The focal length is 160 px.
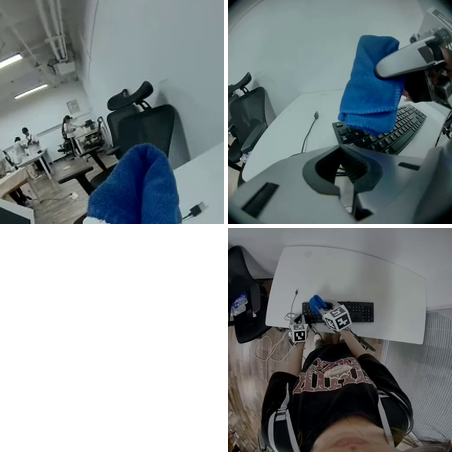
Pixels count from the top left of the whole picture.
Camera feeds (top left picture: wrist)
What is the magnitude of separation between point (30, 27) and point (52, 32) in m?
0.977

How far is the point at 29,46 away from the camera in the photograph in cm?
381.6

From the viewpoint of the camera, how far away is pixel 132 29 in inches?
41.85

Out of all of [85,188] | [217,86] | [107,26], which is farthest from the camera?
[107,26]

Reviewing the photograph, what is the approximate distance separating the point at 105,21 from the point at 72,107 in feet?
13.473

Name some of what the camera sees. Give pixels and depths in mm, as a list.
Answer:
- blue cloth (144, 206): 84 mm

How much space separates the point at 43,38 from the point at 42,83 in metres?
1.787

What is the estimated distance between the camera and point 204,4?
1.506ft

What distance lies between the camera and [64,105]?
17.576 ft

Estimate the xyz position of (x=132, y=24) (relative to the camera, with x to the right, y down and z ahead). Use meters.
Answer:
(0.111, -0.591, 1.040)

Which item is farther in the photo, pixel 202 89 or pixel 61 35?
pixel 61 35

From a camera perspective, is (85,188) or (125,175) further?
(85,188)

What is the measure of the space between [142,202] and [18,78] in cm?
572.1

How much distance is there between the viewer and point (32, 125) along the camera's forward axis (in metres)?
5.112

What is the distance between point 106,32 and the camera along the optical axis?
160.6 centimetres

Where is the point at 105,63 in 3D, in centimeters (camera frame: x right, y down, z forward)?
(-9.4, -59.4, 199.7)

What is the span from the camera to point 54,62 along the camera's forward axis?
4301 millimetres

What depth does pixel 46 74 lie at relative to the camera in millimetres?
4781
